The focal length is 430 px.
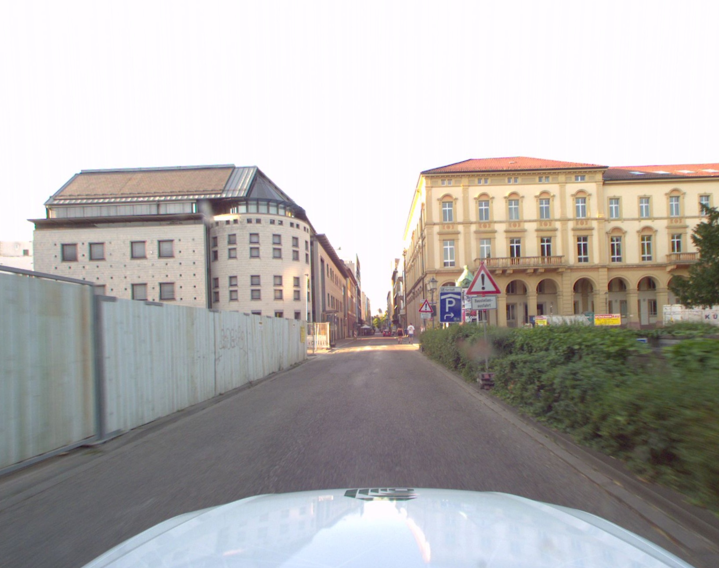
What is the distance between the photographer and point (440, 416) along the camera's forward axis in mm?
7168

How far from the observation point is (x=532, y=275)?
4451 cm

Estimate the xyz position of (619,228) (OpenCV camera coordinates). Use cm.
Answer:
(2763, -579, 4525)

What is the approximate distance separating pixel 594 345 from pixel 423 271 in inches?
1689

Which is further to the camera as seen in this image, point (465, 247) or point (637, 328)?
point (465, 247)

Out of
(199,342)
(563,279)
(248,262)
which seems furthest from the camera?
(563,279)

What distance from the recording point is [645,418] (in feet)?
12.3

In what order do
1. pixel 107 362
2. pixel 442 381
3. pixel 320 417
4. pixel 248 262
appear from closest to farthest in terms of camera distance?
pixel 107 362
pixel 320 417
pixel 442 381
pixel 248 262

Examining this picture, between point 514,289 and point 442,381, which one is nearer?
point 442,381

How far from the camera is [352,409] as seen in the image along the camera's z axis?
7985mm

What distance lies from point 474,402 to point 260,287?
101ft

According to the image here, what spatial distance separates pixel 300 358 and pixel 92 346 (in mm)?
14780

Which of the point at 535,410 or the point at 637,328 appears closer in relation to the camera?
the point at 535,410

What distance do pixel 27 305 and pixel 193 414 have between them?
13.3ft

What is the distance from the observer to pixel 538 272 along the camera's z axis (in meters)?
43.8

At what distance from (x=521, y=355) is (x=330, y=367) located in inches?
425

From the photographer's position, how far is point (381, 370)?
50.8 feet

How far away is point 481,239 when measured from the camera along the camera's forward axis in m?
45.3

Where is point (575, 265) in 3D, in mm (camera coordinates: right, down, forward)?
(22718, -1866, 44399)

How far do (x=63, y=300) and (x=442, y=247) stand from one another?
41987 mm

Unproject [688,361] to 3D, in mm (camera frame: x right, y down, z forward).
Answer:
(3462, 804, 4315)

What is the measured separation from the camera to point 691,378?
3.56 metres

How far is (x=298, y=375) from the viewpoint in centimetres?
1506
